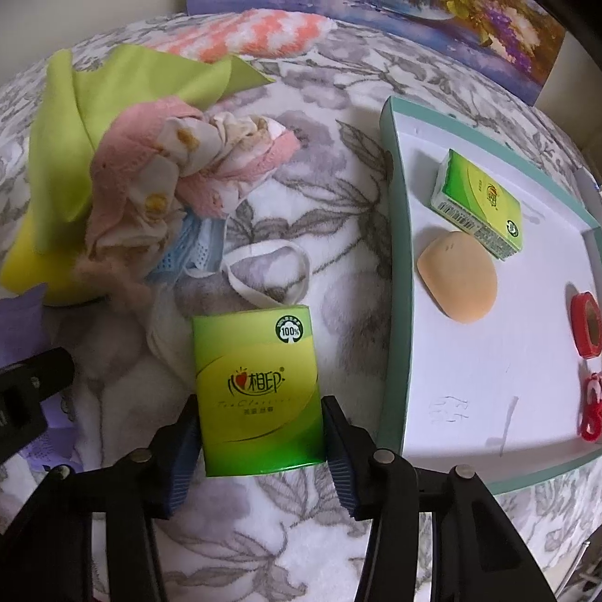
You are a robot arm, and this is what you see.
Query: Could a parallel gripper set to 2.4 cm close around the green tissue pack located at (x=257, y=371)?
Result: no
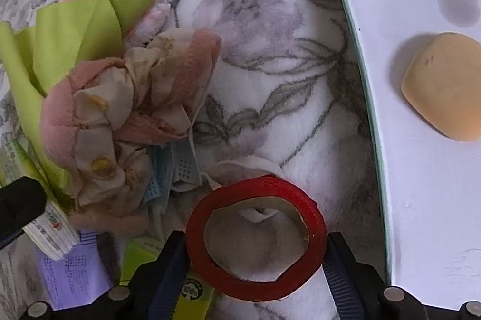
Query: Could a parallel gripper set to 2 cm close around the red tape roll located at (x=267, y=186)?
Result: no
